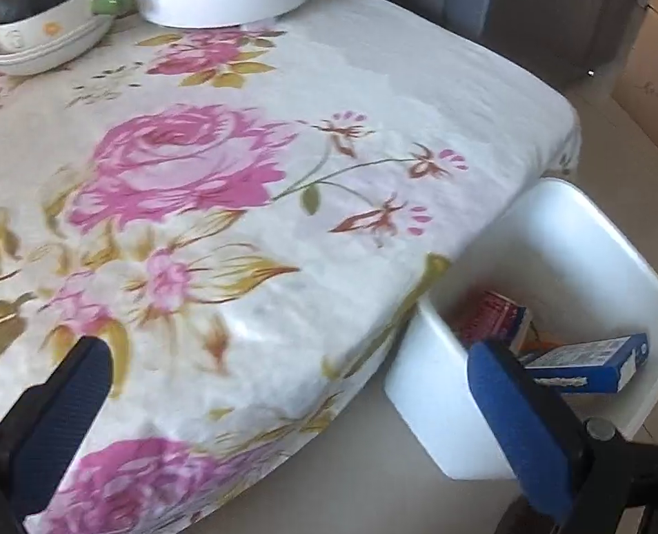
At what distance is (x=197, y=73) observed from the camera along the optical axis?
1.161ft

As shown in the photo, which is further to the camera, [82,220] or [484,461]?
[484,461]

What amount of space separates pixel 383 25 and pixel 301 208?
0.936ft

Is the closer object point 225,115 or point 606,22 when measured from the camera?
point 225,115

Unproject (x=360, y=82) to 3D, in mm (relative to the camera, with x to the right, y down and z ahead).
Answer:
(30, -164, 354)

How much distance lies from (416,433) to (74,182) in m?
0.449

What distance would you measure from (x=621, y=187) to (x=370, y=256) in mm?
797

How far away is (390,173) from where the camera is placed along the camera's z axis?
293 mm

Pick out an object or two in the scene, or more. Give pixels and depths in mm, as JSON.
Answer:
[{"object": "rose-printed tablecloth", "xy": [183, 174], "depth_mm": 283}]

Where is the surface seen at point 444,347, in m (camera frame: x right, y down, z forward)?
(0.081, 0.057, 0.287)

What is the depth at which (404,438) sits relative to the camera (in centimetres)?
49.1

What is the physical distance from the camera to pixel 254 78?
1.148 ft

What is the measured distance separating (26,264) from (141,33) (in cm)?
31.3

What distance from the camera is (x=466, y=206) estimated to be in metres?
0.281

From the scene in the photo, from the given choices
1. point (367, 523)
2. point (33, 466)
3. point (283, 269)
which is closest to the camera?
point (33, 466)

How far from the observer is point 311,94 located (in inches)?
13.36

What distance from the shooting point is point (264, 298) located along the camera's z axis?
0.777 ft

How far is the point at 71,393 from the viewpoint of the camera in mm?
83
